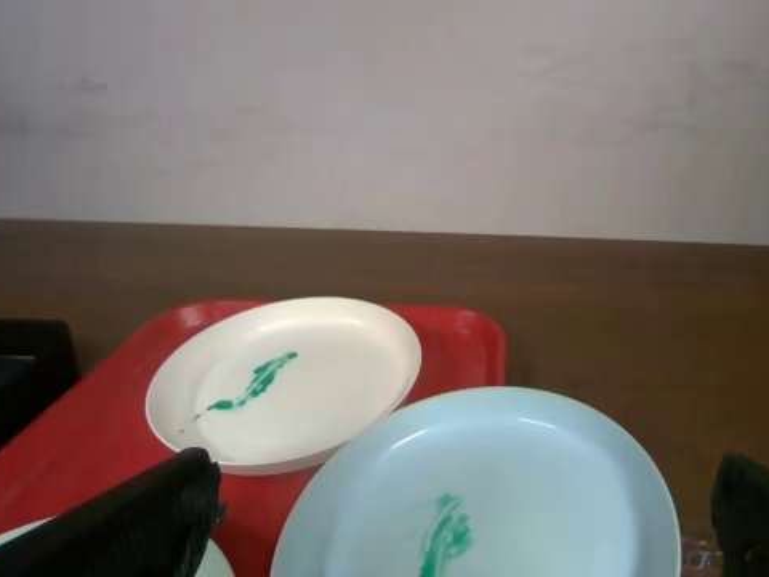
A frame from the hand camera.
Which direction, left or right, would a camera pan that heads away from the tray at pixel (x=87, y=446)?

right

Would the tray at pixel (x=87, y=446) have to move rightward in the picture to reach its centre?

yes

